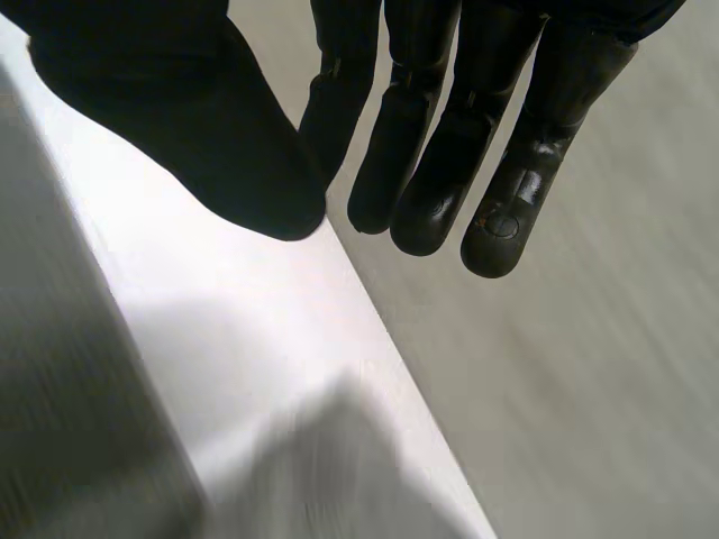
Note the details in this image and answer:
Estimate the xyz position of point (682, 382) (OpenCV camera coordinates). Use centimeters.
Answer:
(39.6, 14.1, 53.1)

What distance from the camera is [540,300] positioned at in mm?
589

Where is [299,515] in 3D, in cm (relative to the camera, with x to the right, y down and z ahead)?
(-4.0, 17.7, 31.1)

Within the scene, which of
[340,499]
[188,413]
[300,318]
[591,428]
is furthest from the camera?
[591,428]

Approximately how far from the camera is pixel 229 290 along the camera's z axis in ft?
1.253

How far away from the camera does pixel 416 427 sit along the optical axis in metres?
0.571

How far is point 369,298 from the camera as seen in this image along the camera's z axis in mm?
667

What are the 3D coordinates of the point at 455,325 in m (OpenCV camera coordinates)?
(0.142, 0.084, 0.631)

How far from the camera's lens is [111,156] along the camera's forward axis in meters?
0.340

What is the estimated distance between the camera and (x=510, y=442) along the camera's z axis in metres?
0.605

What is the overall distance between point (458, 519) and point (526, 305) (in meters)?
0.281

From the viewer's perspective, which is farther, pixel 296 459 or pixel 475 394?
pixel 475 394

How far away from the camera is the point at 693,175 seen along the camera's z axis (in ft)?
1.719

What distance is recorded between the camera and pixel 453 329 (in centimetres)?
63.2

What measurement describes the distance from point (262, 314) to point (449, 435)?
0.376 m

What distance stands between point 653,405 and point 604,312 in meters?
0.126

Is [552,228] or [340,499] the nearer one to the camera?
[340,499]

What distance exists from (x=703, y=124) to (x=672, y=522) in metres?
0.484

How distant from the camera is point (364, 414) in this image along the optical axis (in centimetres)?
46.8

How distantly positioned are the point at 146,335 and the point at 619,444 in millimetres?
573

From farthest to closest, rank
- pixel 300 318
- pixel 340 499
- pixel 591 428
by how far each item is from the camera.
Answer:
pixel 591 428, pixel 300 318, pixel 340 499

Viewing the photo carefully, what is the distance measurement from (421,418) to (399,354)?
0.319 ft
